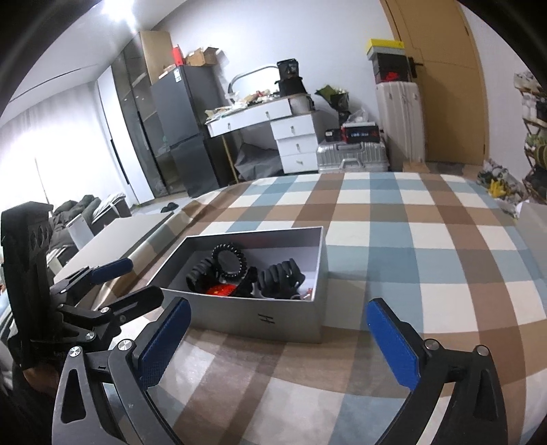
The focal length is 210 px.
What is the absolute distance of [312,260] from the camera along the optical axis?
232 mm

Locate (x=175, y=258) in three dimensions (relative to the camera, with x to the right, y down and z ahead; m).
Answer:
(-0.130, 0.026, 0.241)

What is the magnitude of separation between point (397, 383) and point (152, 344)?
0.557ft

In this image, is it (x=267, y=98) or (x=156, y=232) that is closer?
(x=156, y=232)

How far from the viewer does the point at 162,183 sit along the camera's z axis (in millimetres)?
2375

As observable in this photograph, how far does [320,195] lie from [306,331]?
0.318 m

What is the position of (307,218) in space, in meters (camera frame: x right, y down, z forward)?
(0.049, -0.034, 0.362)

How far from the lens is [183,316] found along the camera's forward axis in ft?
0.311

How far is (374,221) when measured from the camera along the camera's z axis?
0.306m

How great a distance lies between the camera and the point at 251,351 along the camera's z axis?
179 millimetres

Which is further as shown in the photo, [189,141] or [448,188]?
[189,141]

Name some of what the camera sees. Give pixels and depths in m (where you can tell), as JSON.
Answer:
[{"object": "open grey box", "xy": [239, 314], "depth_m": 0.169}, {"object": "red round badge", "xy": [222, 290], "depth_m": 0.231}, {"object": "black spiral hair tie", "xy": [216, 253]}, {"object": "flat grey board", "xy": [116, 236], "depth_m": 0.443}]

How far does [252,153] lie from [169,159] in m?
1.059

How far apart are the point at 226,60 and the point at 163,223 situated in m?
2.210

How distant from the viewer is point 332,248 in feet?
0.919

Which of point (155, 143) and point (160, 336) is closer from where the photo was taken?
point (160, 336)

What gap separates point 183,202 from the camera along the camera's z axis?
7.189 feet

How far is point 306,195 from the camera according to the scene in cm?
44.3
